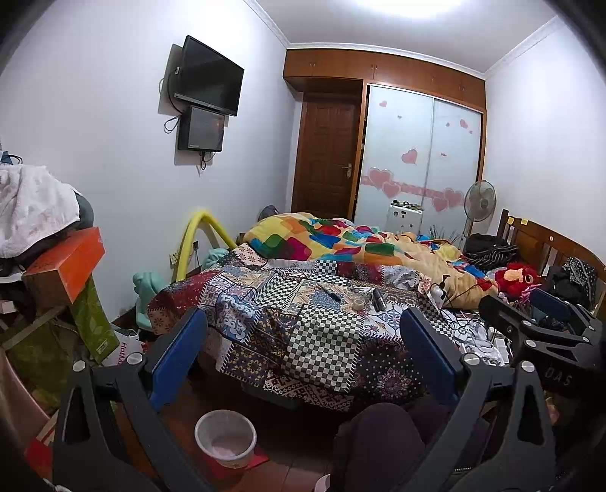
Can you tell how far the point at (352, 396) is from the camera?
The camera is 53.1 centimetres from the point at (352, 396).
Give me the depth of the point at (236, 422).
The depth is 56.3 centimetres.
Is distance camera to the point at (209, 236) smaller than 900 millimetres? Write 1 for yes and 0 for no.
0
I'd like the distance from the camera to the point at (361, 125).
It's roughly 233.6 centimetres from the lens.
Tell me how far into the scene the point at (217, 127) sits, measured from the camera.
The camera is 142.9 centimetres from the point at (217, 127).
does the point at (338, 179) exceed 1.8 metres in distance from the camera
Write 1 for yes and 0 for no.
1
